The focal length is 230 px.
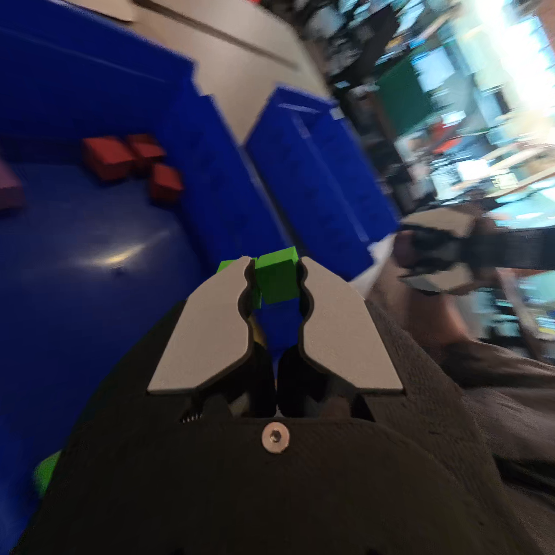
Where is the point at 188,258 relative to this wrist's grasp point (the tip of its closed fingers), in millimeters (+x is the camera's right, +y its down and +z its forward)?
(-95, -11, 108)

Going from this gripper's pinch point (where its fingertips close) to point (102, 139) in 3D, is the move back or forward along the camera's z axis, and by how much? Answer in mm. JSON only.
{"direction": "forward", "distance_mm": 63}

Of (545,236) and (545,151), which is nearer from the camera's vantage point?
(545,236)

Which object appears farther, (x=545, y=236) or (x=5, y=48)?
(x=545, y=236)

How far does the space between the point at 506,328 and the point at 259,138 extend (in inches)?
120.38

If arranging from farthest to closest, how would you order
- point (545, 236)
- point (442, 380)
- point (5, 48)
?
point (545, 236)
point (5, 48)
point (442, 380)

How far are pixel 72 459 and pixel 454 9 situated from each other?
259.49 inches

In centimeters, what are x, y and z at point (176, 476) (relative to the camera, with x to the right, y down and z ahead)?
(-1.9, 3.8, 4.4)

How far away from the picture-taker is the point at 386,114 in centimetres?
165.9

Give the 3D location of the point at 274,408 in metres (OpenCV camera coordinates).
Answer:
(-0.003, 0.123, 0.220)

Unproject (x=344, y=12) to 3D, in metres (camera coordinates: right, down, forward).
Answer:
(1.110, -4.408, 3.879)

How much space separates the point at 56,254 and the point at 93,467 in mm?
195

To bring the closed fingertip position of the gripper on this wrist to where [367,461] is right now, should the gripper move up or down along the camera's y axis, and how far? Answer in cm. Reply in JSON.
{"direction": "down", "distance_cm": 4.6}

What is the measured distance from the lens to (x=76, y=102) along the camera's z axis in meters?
0.187

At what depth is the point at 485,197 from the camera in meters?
3.964

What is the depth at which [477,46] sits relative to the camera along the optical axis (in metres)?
4.040

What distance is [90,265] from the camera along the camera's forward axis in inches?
7.54

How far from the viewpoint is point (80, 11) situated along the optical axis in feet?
0.485

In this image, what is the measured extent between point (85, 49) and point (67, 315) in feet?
0.621

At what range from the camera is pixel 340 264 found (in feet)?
1.218

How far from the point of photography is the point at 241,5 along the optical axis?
567mm

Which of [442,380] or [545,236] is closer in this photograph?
[442,380]

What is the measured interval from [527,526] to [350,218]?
36.0cm

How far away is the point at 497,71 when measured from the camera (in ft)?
13.394

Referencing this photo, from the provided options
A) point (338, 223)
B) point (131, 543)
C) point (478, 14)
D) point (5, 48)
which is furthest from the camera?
point (478, 14)

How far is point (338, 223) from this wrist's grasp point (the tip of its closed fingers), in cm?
22.9

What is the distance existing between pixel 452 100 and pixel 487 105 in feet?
8.087
